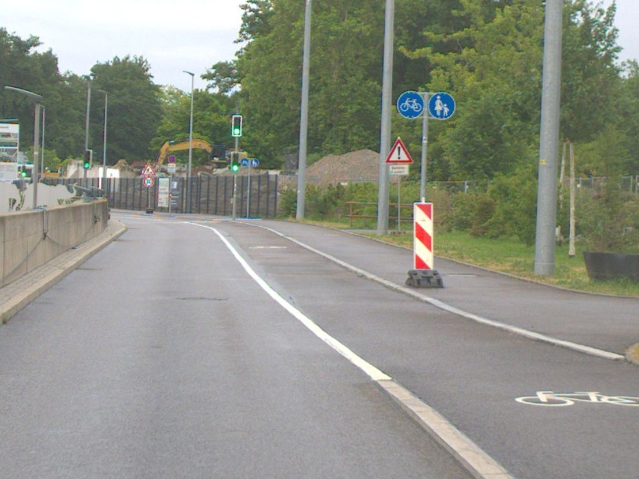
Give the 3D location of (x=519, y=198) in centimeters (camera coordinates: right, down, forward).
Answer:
(552, -112, 6525)

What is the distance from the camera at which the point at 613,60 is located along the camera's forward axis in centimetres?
5016

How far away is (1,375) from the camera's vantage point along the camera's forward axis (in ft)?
61.5

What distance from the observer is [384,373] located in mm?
19412

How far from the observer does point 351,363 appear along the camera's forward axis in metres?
20.1

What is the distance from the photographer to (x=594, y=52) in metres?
50.0

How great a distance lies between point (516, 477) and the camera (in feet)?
39.5

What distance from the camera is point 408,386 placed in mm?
17884

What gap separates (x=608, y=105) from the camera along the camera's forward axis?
164 ft

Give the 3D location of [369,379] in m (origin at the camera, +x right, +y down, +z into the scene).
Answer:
(0.40, 1.11, 18.72)

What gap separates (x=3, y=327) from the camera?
76.6 ft

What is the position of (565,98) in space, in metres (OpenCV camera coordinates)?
(5.20, -2.98, 49.96)
